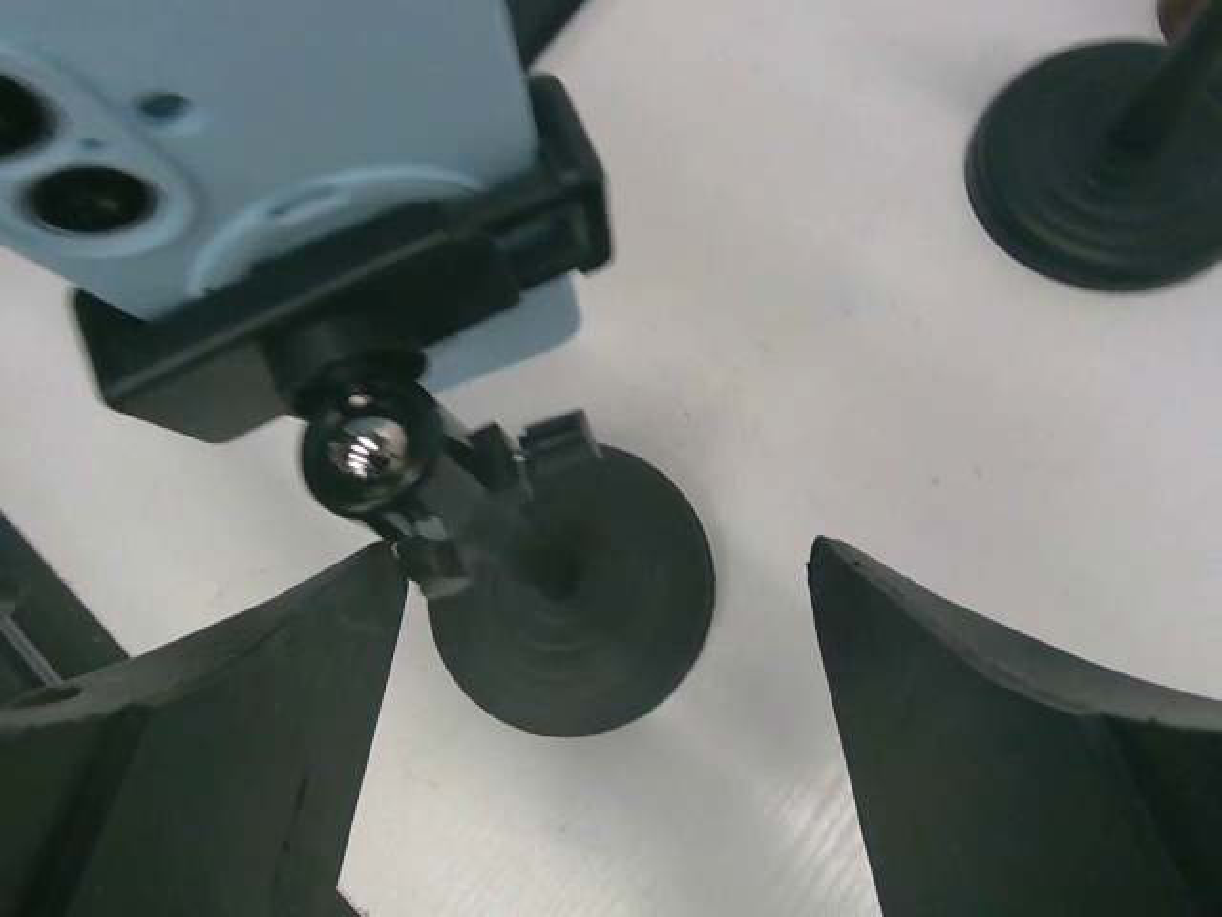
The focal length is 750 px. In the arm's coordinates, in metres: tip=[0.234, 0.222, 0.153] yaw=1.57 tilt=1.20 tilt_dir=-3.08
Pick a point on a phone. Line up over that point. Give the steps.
Phone: at (188, 138)
Spot straight below the gripper: (666, 626)
Error right in the picture ~ -0.043 m
Error up in the picture ~ 0.041 m
Picture right, in the arm's axes = (cos(yaw), sin(yaw)) = (cos(1.57), sin(1.57)) = (0.001, 1.000)
Picture up, in the arm's axes = (-sin(yaw), cos(yaw)) = (-1.000, 0.001)
Move = error right * picture right + error up * picture up = -0.043 * (0.001, 1.000) + 0.041 * (-1.000, 0.001) = (-0.041, -0.043) m
Target = tip + move = (0.234, 0.222) + (-0.041, -0.043) = (0.193, 0.179) m
Distance to move = sqrt((-0.041)**2 + (-0.043)**2) = 0.059 m
Lined up to begin with (within 0.02 m)? 0.059 >= 0.02, so no
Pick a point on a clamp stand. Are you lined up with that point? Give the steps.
Clamp stand: at (1096, 151)
Spot straight below the gripper: (666, 626)
Error right in the picture ~ 0.176 m
Error up in the picture ~ 0.179 m
Picture right, in the arm's axes = (cos(yaw), sin(yaw)) = (cos(1.57), sin(1.57)) = (0.001, 1.000)
Picture up, in the arm's axes = (-sin(yaw), cos(yaw)) = (-1.000, 0.001)
Move = error right * picture right + error up * picture up = 0.176 * (0.001, 1.000) + 0.179 * (-1.000, 0.001) = (-0.179, 0.176) m
Target = tip + move = (0.234, 0.222) + (-0.179, 0.176) = (0.055, 0.398) m
Distance to move = sqrt((-0.179)**2 + 0.176**2) = 0.251 m
Lined up (within 0.02 m)? 0.251 >= 0.02, so no
